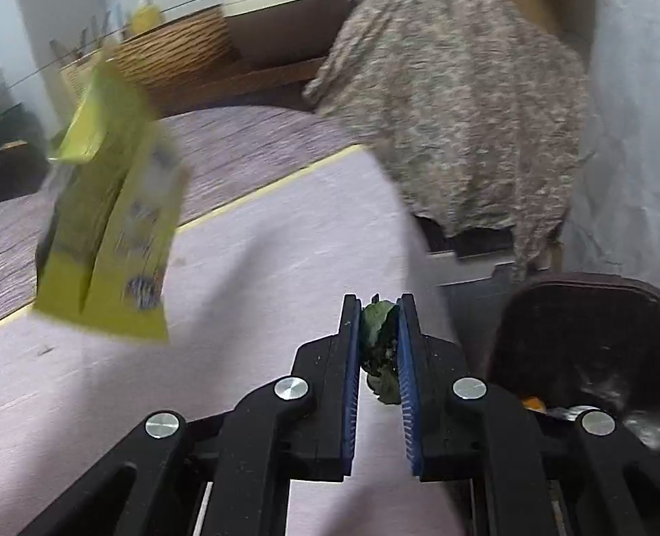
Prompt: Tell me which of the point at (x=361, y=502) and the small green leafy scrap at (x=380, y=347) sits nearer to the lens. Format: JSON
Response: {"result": "small green leafy scrap at (x=380, y=347)"}

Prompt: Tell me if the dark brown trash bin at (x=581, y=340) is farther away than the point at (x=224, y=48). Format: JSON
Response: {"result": false}

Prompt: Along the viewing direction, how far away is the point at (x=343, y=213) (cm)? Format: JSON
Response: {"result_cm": 32.9}

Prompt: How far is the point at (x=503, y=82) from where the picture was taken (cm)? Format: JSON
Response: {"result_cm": 70.8}

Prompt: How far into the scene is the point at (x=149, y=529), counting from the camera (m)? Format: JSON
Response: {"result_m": 0.051}

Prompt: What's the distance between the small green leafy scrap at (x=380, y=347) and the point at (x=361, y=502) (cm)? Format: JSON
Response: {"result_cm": 10.3}

